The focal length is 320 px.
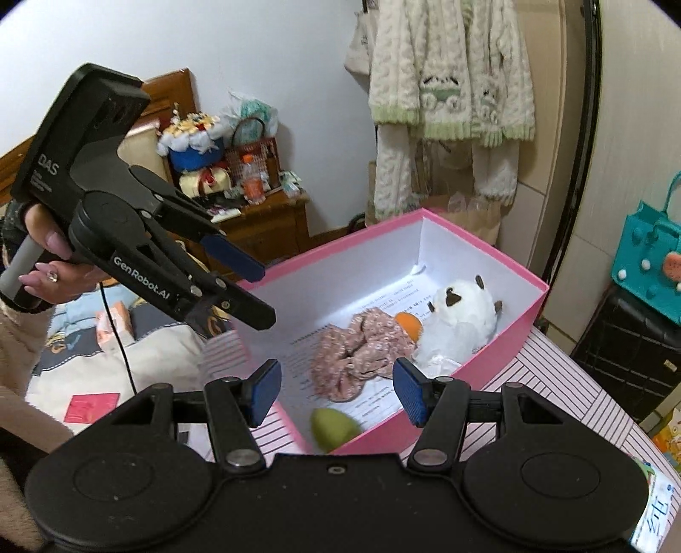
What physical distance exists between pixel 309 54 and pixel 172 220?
4.016ft

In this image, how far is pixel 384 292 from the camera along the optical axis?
0.435 meters

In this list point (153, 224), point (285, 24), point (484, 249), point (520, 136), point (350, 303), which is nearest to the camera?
point (153, 224)

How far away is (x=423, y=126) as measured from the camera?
0.752 metres

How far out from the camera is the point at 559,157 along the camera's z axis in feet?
2.652

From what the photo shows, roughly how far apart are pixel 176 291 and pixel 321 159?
1.341 m

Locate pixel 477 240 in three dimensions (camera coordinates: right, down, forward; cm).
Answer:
(16.3, -6.1, 33.7)

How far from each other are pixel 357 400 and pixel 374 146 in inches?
52.96

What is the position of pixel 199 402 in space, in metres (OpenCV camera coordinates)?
(-0.046, 0.037, 0.095)

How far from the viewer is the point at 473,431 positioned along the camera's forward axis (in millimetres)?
277

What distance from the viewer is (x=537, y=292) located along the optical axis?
0.283 meters

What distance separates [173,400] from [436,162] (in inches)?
55.25

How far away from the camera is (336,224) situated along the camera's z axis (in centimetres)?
157.7

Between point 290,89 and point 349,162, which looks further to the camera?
point 349,162

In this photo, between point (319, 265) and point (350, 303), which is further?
point (350, 303)

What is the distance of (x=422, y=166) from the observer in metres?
1.321

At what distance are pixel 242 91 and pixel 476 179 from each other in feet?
3.133

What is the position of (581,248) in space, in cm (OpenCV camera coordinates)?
(77.0, -14.0, 76.7)

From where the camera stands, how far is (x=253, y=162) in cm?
95.1

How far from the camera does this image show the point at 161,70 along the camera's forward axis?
822 mm

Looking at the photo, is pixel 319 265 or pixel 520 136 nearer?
pixel 319 265

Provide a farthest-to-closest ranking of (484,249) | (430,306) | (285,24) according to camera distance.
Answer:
(285,24)
(430,306)
(484,249)

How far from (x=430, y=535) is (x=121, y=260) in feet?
0.491
